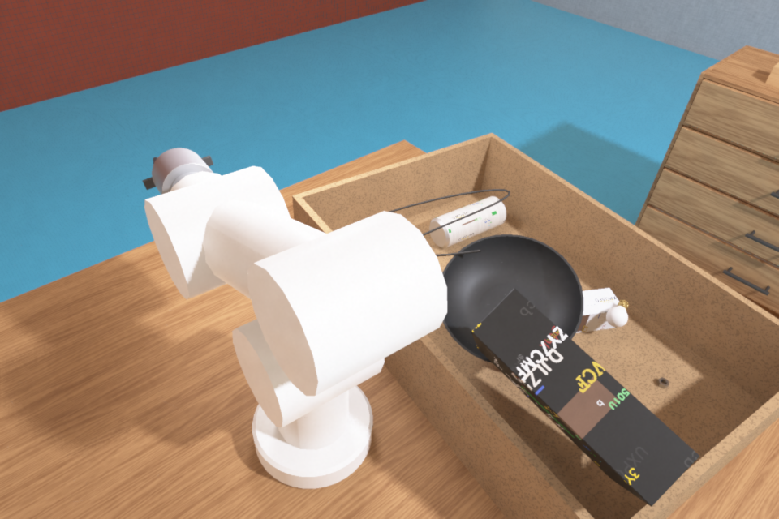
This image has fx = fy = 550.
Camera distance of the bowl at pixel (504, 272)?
75.5 cm.

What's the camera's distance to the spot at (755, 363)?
71.9 cm.

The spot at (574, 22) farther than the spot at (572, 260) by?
278.0 cm.

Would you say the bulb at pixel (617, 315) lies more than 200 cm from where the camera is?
No.

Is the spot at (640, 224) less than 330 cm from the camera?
Yes.

